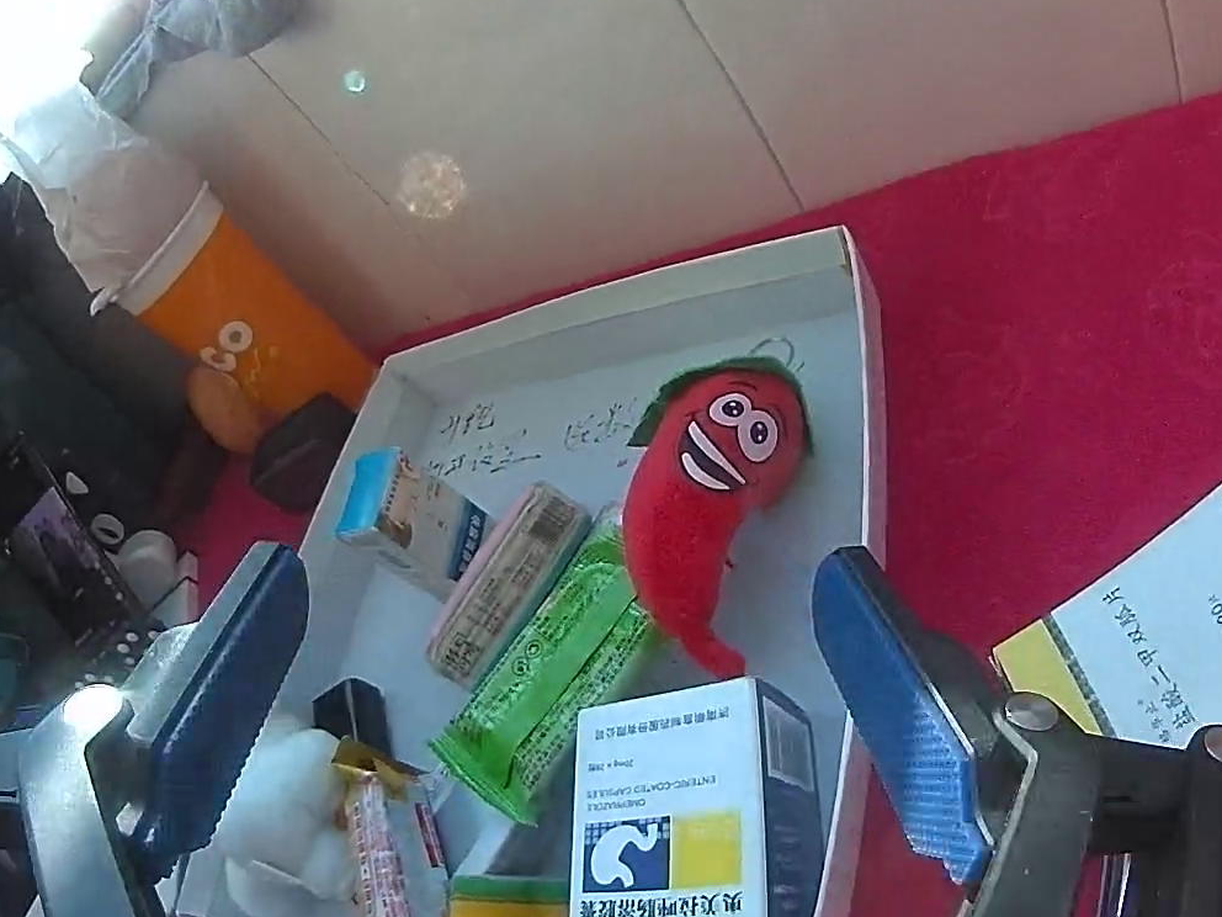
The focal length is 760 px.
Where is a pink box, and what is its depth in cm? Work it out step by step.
Position in the image: (501, 595)
Opposite edges: (438, 673), (567, 497)
Apparent size = sqrt((567 - 438)^2 + (673 - 497)^2) = 218 px
Actual size: about 7.4 cm
Depth = focal length * actual size / apparent size = 760 * 7.4 / 218 = 25.8 cm
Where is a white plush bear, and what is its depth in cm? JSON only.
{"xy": [292, 805], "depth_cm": 20.9}
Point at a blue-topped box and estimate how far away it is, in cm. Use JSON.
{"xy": [403, 521], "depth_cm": 27.2}
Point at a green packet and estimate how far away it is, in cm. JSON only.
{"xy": [557, 682], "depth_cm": 21.0}
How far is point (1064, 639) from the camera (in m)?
0.15
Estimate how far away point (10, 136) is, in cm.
28.7
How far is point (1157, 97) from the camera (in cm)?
24.0
